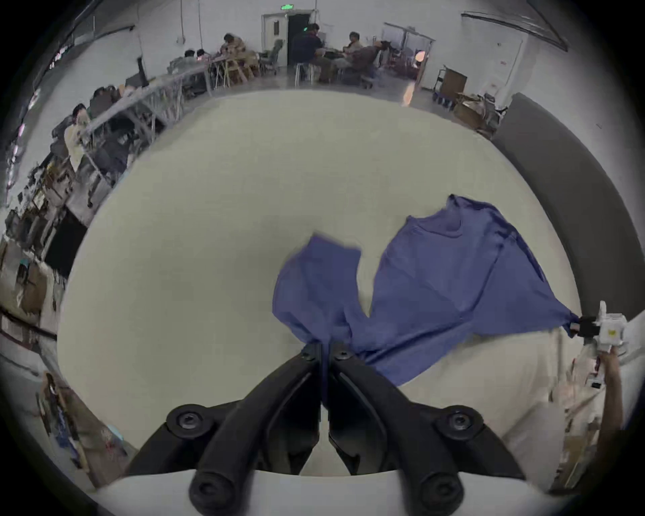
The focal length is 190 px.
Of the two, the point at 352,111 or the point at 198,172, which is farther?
the point at 352,111

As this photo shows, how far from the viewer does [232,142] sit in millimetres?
459

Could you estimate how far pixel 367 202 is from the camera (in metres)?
0.367

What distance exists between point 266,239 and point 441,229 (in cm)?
34.8

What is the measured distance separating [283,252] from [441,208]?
371 mm

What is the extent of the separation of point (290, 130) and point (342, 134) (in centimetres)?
15.9

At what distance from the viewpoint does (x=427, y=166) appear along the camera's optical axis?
18.50 inches

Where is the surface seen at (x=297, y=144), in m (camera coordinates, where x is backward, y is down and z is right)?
(-0.457, -0.308, -0.068)

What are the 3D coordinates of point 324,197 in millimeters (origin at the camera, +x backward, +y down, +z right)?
(-363, -120, 3)

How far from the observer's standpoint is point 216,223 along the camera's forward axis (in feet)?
1.039

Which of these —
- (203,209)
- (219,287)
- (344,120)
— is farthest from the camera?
(344,120)

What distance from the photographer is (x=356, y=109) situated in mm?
656

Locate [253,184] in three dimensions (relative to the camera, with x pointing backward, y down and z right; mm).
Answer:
(-370, -158, -147)

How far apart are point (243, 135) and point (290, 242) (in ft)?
1.438

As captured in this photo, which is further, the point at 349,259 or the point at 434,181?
the point at 434,181

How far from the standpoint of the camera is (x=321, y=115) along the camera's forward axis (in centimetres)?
58.3

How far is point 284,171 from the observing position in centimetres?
39.4

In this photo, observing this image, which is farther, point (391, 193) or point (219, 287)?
point (391, 193)

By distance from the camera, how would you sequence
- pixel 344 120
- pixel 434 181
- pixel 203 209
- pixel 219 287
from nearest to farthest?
pixel 219 287 → pixel 203 209 → pixel 434 181 → pixel 344 120

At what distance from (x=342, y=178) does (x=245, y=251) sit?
25.6 centimetres

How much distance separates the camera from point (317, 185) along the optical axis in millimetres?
379

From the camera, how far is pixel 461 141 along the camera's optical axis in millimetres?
668

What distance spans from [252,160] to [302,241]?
277 millimetres
